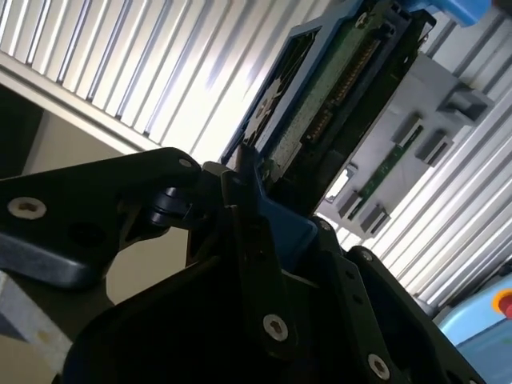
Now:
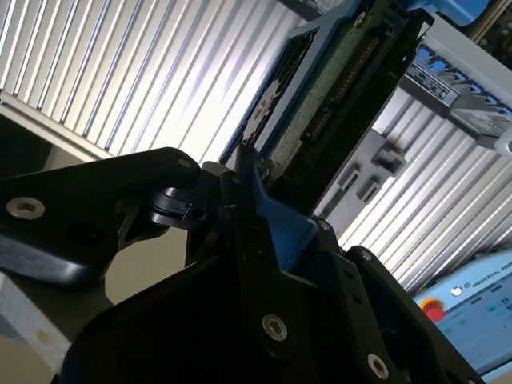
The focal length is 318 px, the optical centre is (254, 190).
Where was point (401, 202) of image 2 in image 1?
[473, 164]
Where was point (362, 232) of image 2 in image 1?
[421, 202]
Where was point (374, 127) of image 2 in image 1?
[442, 64]
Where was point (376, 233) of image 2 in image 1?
[440, 202]
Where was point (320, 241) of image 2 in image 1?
on the gripper
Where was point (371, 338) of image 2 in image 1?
on the gripper
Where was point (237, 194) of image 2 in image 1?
on the gripper
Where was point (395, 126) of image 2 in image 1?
[471, 62]
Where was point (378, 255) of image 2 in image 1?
[440, 233]
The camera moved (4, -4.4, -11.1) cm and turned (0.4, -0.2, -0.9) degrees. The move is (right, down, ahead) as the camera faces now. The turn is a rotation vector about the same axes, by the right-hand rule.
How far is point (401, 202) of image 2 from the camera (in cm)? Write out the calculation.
In image 1: (473, 164)
Lens distortion: small
Corrected for the turn = (473, 164) rotated by (-0.4, 0.2, 0.9) degrees = (475, 170)
Disparity in x = 475 − 401 = 74 px
Pixels from centre = 475 − 254 = 221 px
Depth = (focal length × move right − pixels from centre × move ahead) / disparity = (318 × 4 − 221 × (-11.1)) / 74 = (1272 − (-2453.1)) / 74 = 3725.1 / 74 = 50.3 cm
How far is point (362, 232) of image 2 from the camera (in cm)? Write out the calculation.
In image 1: (421, 202)
Lens distortion: small
Corrected for the turn = (421, 202) rotated by (-0.4, 0.2, 0.9) degrees = (422, 207)
Disparity in x = 422 − 362 = 60 px
Pixels from centre = 422 − 254 = 168 px
Depth = (focal length × move right − pixels from centre × move ahead) / disparity = (318 × 4 − 168 × (-11.1)) / 60 = (1272 − (-1864.8)) / 60 = 3136.8 / 60 = 52.3 cm
